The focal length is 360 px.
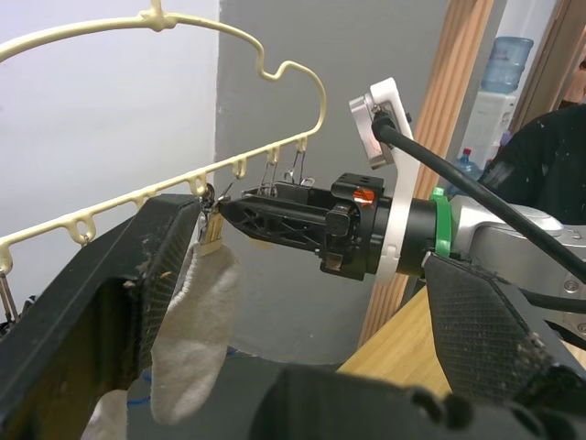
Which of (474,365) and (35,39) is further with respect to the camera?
(35,39)

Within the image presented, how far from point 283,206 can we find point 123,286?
149 millimetres

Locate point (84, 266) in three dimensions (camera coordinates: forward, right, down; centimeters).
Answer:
(6.4, -3.7, 0.8)

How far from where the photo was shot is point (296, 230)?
0.675ft

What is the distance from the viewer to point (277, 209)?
0.207 metres

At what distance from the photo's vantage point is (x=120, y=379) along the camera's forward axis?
0.229 ft

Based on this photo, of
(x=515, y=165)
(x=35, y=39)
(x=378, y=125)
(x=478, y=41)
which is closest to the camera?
(x=35, y=39)

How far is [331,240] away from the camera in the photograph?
200mm

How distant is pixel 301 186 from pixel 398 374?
0.923ft

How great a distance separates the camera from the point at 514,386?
0.067 metres

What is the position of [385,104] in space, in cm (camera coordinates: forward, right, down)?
(19.2, 4.9, -6.1)

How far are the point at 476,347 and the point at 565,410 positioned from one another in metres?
0.019

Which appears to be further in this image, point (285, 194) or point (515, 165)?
point (515, 165)

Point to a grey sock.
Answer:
(198, 331)

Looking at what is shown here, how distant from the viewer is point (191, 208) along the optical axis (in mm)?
88

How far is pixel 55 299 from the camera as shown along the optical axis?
58 mm

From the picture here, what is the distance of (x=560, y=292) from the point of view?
17.5cm
